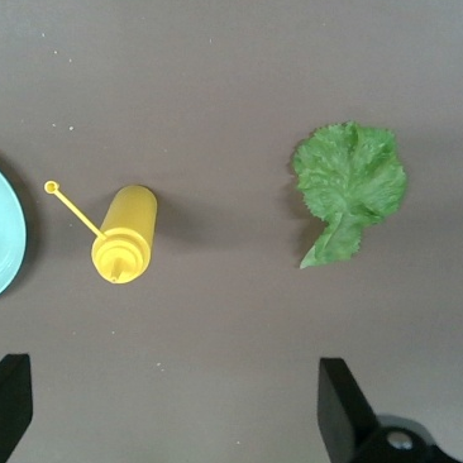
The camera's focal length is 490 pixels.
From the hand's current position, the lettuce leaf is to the right.
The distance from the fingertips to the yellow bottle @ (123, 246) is 9.1 inches.
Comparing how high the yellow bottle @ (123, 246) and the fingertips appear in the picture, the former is higher.
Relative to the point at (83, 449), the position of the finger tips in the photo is higher.
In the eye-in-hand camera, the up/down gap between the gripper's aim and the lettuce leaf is 1.5 inches up.
